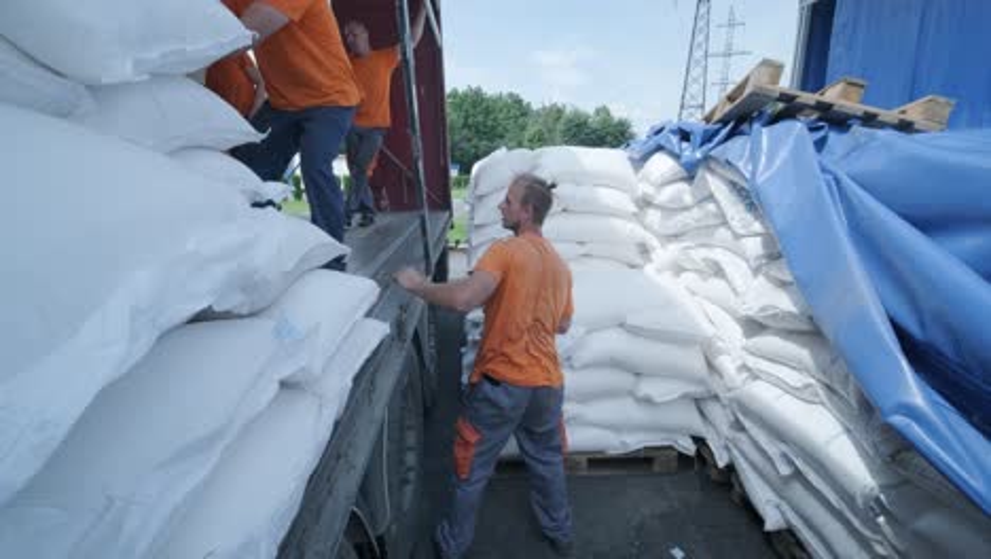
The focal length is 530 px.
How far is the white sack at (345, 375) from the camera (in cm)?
118.9
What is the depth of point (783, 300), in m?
2.432
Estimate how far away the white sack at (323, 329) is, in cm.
119.0
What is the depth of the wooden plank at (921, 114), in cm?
273.6
